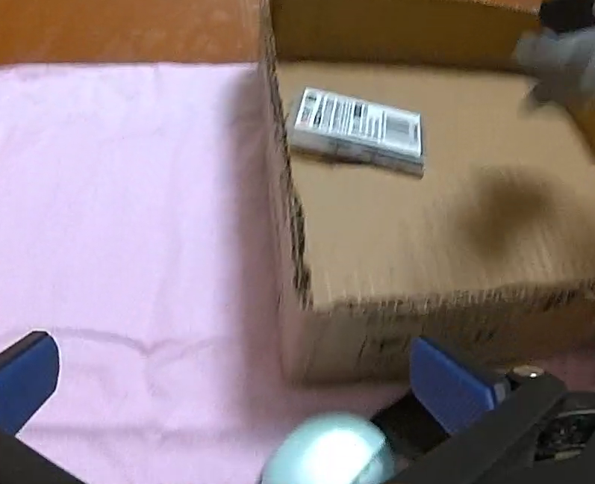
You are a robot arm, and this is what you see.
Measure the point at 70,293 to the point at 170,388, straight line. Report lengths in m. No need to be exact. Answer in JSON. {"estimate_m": 0.08}
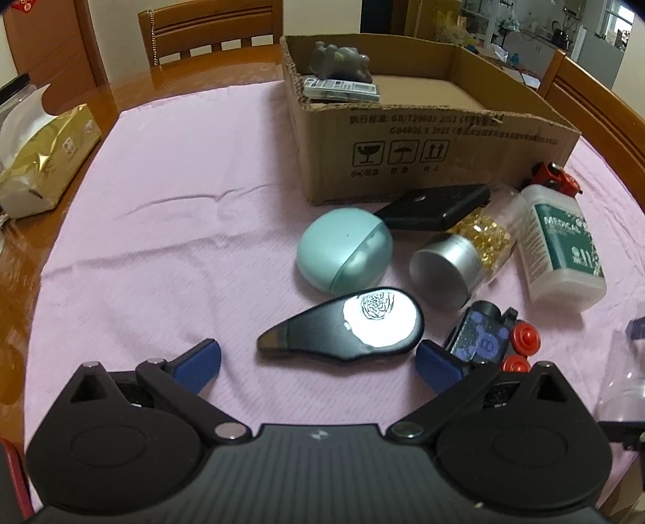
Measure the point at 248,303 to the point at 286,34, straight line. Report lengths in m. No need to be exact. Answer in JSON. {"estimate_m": 2.07}
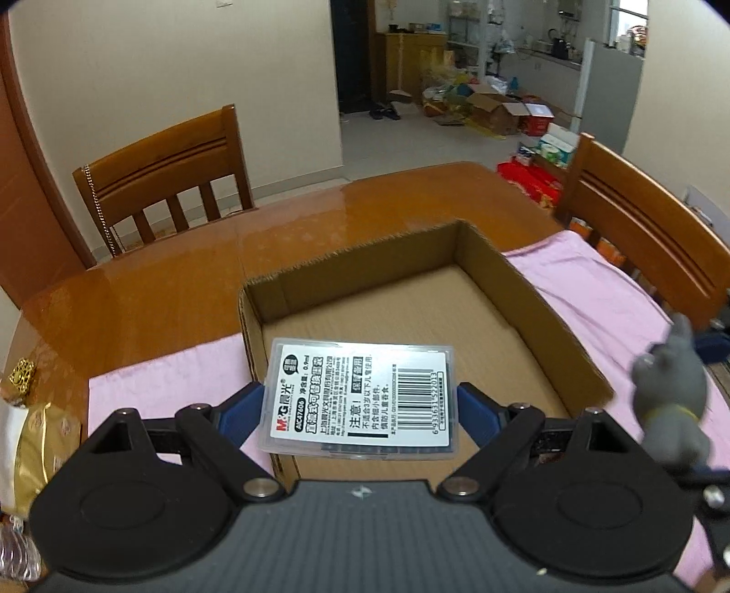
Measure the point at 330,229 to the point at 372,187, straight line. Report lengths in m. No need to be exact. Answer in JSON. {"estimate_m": 0.14}
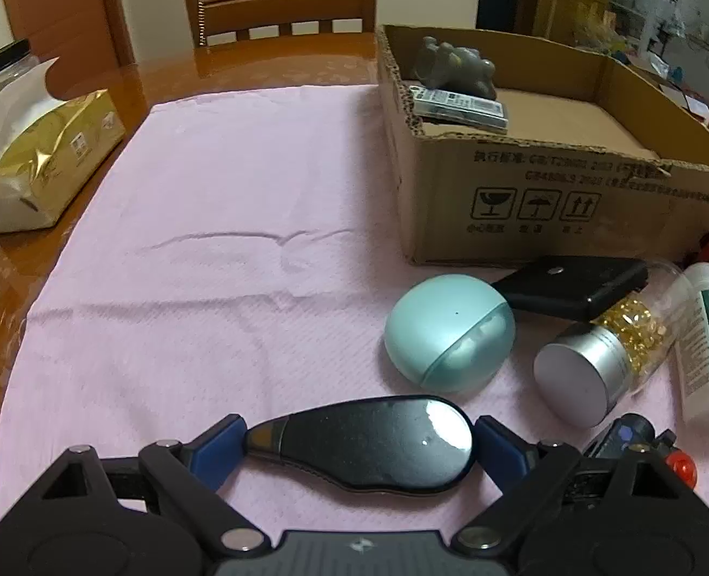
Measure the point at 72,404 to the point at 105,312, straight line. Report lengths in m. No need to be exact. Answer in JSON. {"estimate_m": 0.06}
